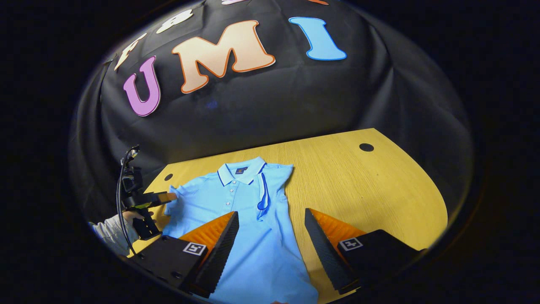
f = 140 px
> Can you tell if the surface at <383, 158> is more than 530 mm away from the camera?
Nope
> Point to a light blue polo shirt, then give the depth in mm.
<236, 207>, 313 mm
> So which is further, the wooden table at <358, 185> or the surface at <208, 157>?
The surface at <208, 157>
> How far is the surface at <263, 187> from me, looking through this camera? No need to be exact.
337 mm
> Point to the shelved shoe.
I'd need a view that shows the shelved shoe, and this one doesn't.
